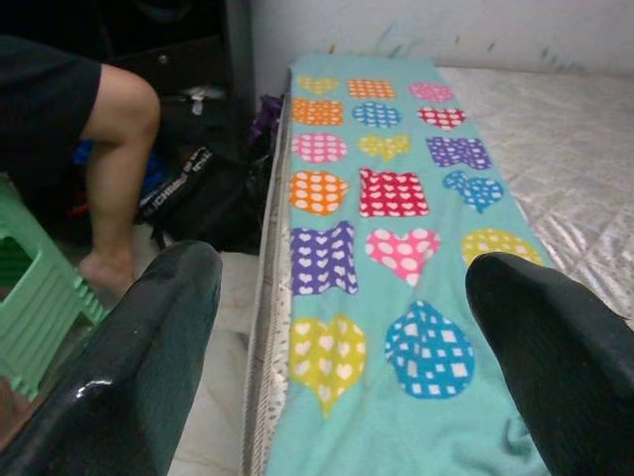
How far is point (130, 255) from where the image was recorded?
96.7 cm

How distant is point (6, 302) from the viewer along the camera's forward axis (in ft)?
2.368

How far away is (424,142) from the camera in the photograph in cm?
95.4

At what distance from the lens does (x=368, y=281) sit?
0.607 meters

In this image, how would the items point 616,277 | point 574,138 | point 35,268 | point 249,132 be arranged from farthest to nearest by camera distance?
point 249,132 > point 574,138 > point 35,268 > point 616,277

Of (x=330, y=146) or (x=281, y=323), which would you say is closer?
(x=281, y=323)

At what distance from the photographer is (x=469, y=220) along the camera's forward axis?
73.6cm

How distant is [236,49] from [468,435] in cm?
103.8

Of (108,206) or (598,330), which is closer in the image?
(598,330)

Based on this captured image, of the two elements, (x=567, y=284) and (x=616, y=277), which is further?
(x=616, y=277)

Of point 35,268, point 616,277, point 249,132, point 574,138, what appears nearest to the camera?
point 616,277

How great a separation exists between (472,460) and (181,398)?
1.429 feet

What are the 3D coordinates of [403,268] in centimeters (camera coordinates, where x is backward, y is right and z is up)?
(-63.4, 13.3, -5.2)

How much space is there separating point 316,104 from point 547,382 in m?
1.060

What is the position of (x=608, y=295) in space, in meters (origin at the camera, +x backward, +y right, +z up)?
(-0.623, 0.453, -0.094)

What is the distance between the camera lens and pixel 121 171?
85.0 cm

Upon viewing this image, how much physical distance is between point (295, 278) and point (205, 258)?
1.670ft

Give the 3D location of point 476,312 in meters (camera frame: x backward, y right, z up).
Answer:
(-0.100, 0.039, -0.020)

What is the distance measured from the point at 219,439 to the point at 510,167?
86.5cm

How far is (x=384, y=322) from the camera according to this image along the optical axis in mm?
548

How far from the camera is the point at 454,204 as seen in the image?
768 millimetres

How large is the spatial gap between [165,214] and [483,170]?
89.7 centimetres

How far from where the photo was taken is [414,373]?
493 mm
